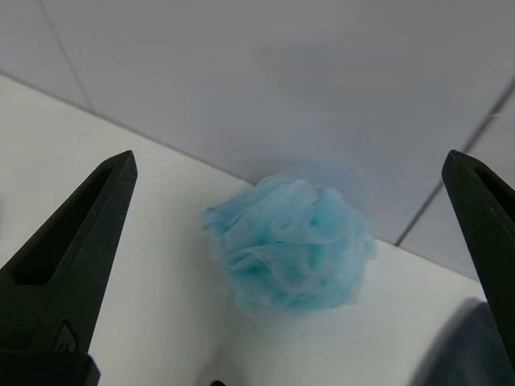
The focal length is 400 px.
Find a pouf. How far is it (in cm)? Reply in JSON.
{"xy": [289, 243], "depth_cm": 35.0}
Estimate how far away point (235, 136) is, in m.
0.42
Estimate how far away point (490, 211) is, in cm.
10.0
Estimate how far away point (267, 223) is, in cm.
35.5
